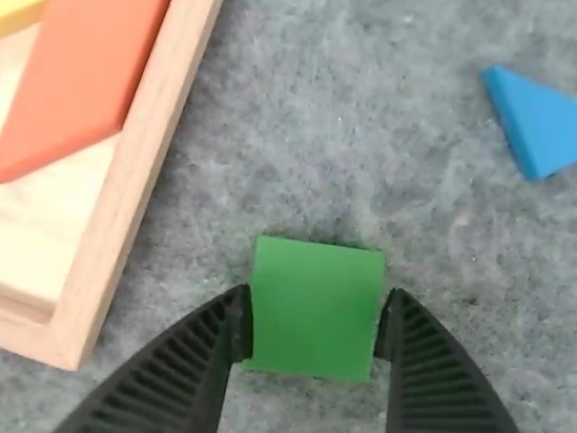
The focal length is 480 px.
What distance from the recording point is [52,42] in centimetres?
12.4

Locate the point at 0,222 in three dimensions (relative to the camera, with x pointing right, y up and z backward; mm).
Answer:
(-79, -2, -130)

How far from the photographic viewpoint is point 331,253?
12.9cm

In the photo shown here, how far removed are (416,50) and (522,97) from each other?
3.3cm

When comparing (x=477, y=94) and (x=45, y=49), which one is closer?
(x=45, y=49)

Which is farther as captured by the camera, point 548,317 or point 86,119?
point 548,317

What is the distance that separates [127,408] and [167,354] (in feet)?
0.05

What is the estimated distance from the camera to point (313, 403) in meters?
0.14

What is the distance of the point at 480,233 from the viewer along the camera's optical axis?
144mm

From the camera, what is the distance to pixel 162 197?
0.14 m

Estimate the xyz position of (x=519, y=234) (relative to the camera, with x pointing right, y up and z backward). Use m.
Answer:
(0.069, -0.006, -0.146)

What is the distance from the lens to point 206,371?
94 millimetres

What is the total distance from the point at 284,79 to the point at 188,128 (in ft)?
0.10

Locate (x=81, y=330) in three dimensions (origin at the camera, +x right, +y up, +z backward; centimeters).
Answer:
(-5.5, -3.0, -12.5)

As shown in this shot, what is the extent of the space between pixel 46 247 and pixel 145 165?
1.45 inches

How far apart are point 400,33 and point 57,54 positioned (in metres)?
0.10

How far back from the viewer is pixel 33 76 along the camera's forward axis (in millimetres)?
123

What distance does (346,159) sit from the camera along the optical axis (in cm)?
14.1

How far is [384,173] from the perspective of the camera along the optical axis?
14.2 cm
